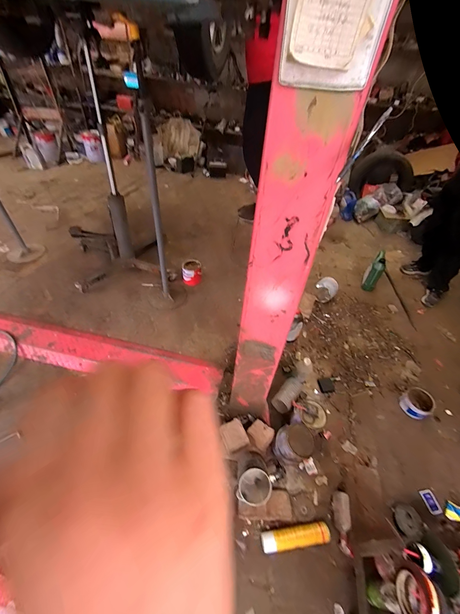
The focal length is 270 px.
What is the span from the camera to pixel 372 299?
2.21m

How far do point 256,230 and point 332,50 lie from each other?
36.9cm

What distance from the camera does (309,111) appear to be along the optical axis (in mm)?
520

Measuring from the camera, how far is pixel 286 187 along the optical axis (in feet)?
2.07

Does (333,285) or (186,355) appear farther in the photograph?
(333,285)

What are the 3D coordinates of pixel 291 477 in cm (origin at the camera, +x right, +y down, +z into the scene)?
(29.9, 83.3, 132.7)

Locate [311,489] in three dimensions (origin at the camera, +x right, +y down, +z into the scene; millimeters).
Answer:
(389, 871, 1294)

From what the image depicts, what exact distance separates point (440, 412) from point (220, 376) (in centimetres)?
131.1

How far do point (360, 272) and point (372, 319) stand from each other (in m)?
0.54

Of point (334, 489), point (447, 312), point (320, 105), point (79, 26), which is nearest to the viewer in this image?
point (320, 105)

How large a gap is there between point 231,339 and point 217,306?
32.6 centimetres

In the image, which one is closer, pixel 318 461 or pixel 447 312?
pixel 318 461

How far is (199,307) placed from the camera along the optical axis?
2.09 m

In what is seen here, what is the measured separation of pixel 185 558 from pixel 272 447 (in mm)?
1479

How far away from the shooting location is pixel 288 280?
0.81m

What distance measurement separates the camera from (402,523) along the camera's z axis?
1189mm

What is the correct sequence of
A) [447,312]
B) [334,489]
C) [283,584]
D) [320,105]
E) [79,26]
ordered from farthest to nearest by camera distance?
[447,312], [79,26], [334,489], [283,584], [320,105]

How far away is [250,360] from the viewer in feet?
3.75

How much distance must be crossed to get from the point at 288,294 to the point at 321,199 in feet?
0.98

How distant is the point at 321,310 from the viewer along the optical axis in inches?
83.65

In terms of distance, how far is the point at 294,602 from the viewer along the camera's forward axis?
1.04m

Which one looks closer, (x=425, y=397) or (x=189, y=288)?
(x=425, y=397)

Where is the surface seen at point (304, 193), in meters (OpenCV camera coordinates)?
(0.174, -0.264, 0.632)
